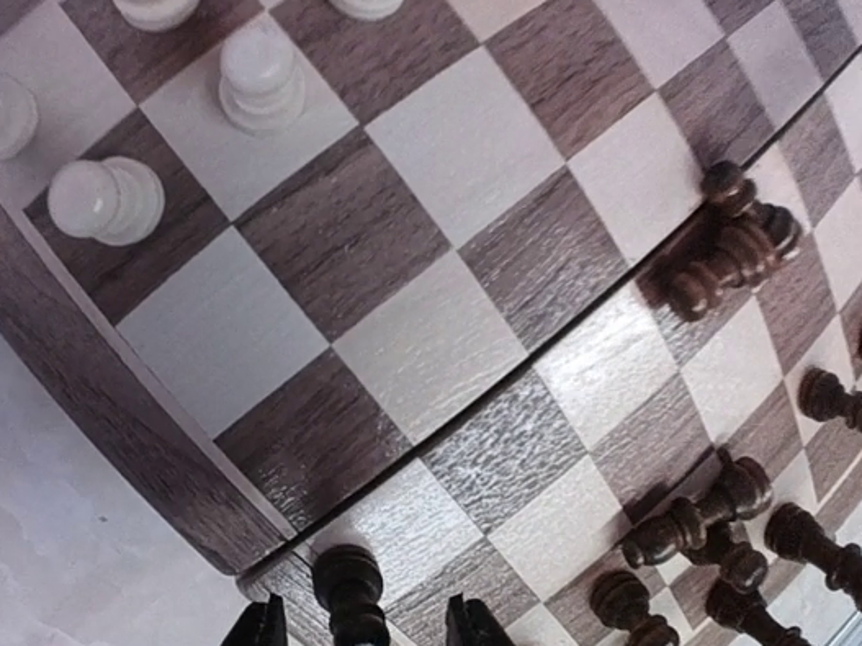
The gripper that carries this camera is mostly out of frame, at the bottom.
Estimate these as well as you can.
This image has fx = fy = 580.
- Please report the left/right offset of the standing dark pawn from the gripper. (Unit: centimetres)
- left: 0.3 cm
- how far ahead along the gripper direction is the standing dark pawn
(Unit: centimetres)
- about 1.1 cm
